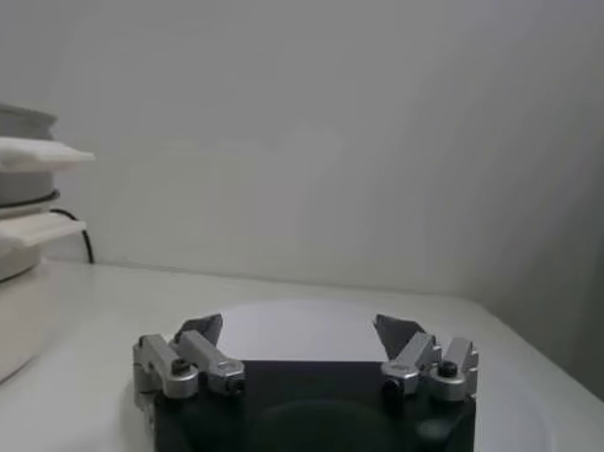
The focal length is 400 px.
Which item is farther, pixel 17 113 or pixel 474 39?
pixel 474 39

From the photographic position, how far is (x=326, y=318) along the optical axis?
462mm

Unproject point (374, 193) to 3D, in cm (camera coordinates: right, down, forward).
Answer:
(11.1, -5.0, 63.0)

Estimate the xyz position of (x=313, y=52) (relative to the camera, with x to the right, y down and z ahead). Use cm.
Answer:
(1.6, -25.7, 59.6)

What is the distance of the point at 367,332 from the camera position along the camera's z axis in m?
0.453

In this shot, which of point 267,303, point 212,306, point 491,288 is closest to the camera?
point 267,303

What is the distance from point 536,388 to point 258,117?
487mm

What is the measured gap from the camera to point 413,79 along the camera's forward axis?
60.0 centimetres

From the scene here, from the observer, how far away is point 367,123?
61.1 centimetres

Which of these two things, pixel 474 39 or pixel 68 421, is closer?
pixel 68 421

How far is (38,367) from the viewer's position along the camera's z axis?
34.5 cm

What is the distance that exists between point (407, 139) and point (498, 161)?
0.141 meters

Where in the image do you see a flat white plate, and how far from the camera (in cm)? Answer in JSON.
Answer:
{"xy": [289, 326], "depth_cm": 44.4}

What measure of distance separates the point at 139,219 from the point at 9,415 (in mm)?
391

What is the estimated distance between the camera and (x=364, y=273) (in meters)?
0.653

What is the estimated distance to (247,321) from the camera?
42.8 centimetres

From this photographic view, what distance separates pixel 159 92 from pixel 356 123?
306 mm

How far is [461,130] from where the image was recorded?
61.2 centimetres
